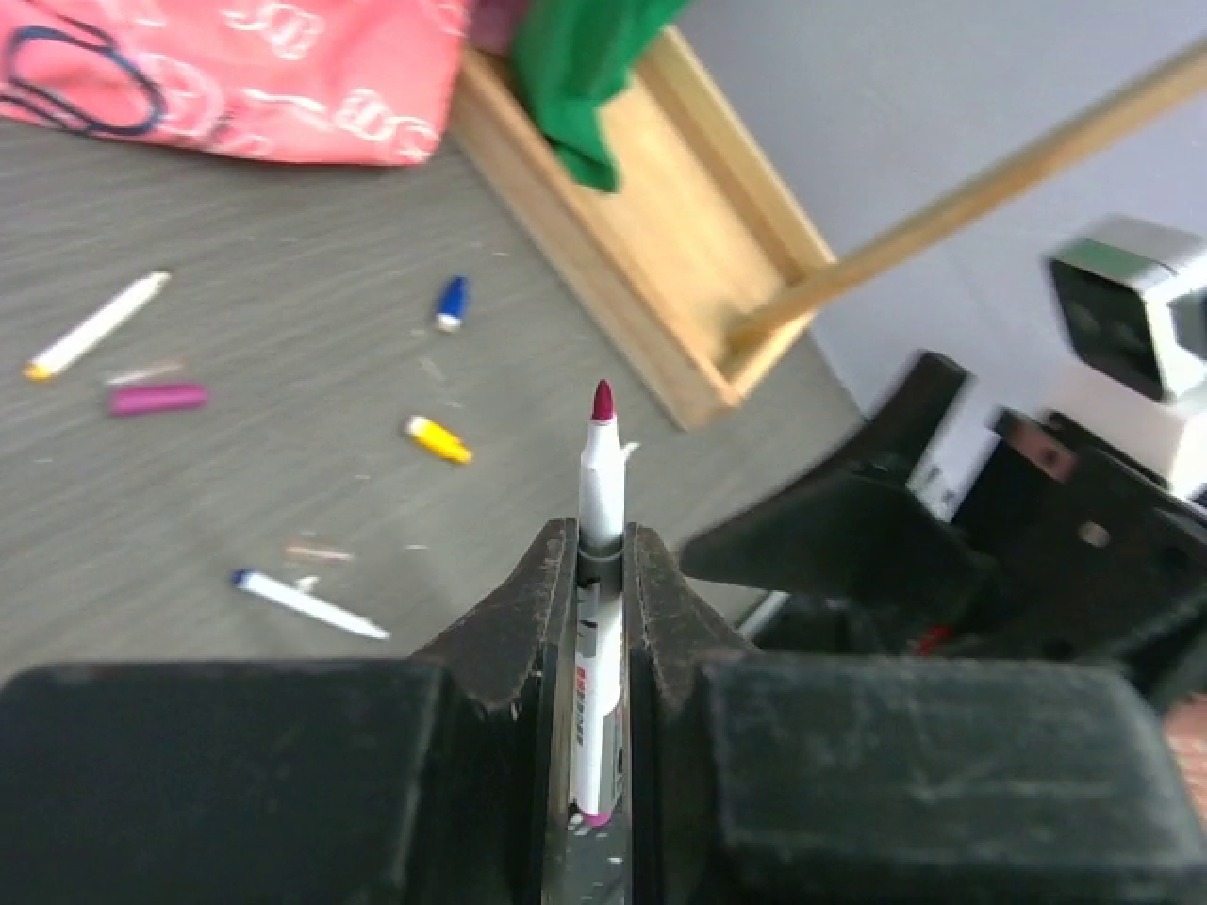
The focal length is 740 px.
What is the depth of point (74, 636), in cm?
32.6
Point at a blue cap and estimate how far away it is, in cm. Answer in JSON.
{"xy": [449, 310], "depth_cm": 47.6}
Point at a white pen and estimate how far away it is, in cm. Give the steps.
Position in the image: (127, 302)
Endpoints: (31, 377), (167, 273)
Apparent size = sqrt((167 - 31)^2 + (377 - 273)^2) = 171 px
Actual size: about 8.4 cm
Depth = focal length * actual size / apparent size = 740 * 8.4 / 171 = 36.4 cm
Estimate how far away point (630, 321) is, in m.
0.54
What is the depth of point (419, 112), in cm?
46.0
